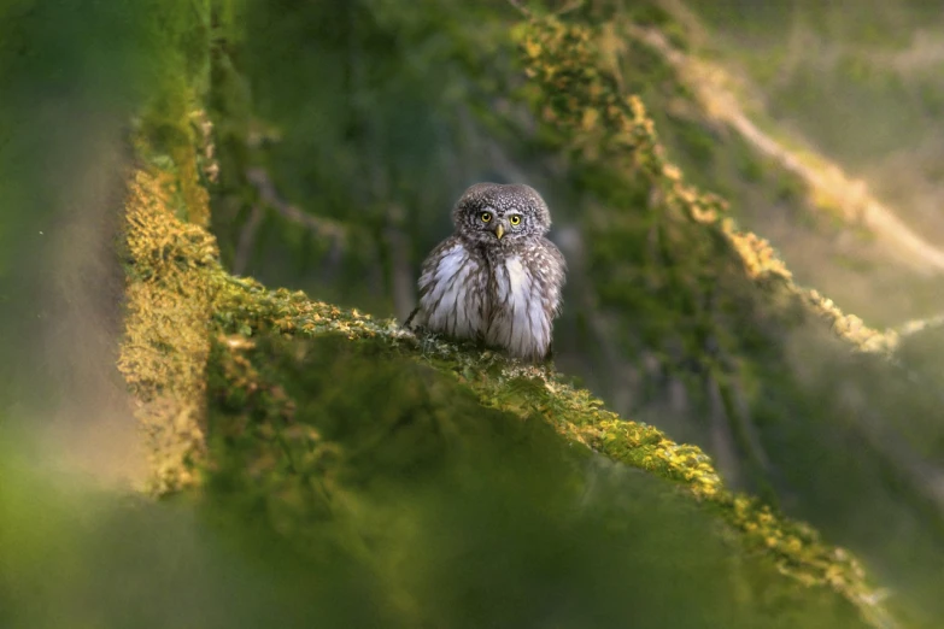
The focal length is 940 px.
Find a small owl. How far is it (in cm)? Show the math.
Pixel: (494, 272)
Edges: (486, 344), (506, 184)
Span in pixels = sqrt((506 - 486)^2 + (344 - 184)^2) = 161 px
Real span ≈ 13.5 cm
Distance = focal length * real span / span in pixels = 940 * 13.5 / 161 = 78.8 cm
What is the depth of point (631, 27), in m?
0.827
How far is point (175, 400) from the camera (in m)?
0.705
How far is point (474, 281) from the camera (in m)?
0.791
